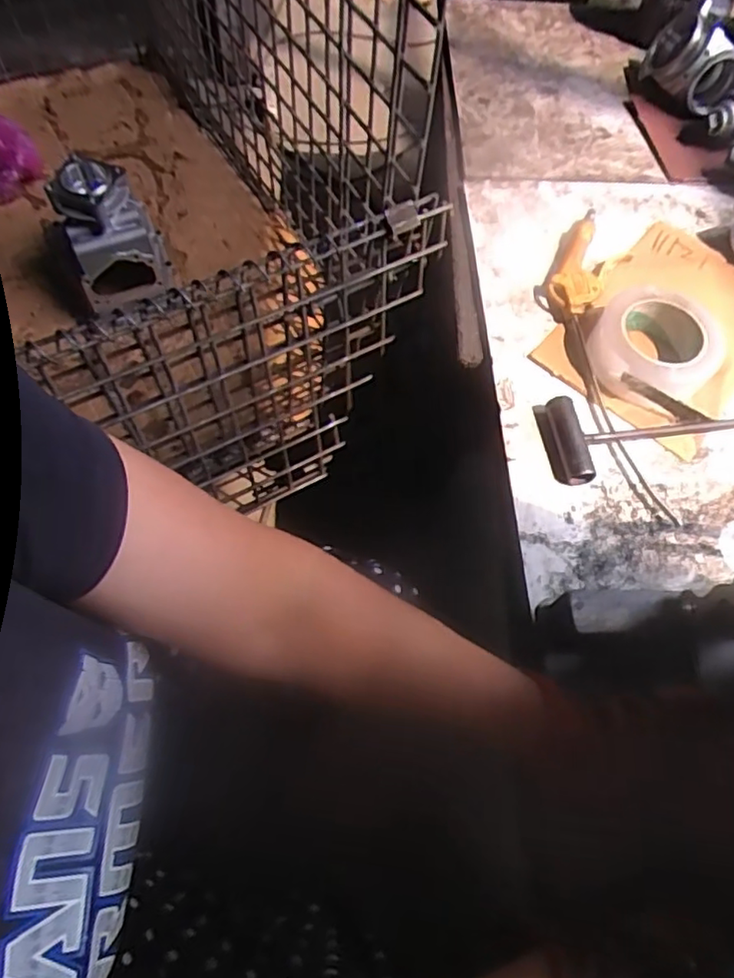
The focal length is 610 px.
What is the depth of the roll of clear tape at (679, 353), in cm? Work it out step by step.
Edges: (586, 347), (726, 347)
Real size ≈ 14.0 cm
Size in the image = 726 - 586 = 140 px
Distance = focal length * real size / size in the image = 610 * 14.0 / 140 = 61.0 cm
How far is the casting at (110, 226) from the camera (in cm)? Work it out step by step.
Edges: (70, 154), (143, 302)
Real size ≈ 25.1 cm
Size in the image = sqrt((143 - 70)^2 + (302 - 154)^2) = 165 px
Distance = focal length * real size / size in the image = 610 * 25.1 / 165 = 92.8 cm
